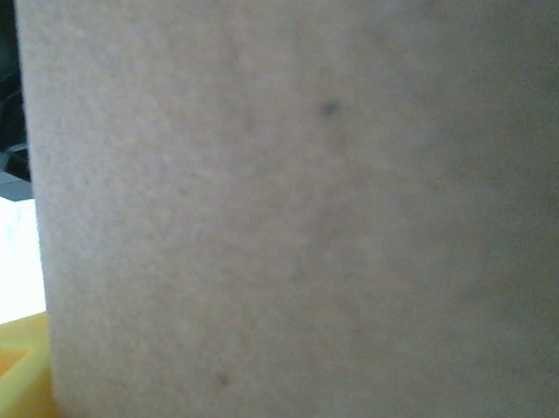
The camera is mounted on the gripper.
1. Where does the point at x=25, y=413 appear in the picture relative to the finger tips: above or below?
below
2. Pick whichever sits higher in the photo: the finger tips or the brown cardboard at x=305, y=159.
the brown cardboard at x=305, y=159
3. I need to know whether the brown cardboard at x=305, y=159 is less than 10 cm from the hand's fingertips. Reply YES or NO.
YES
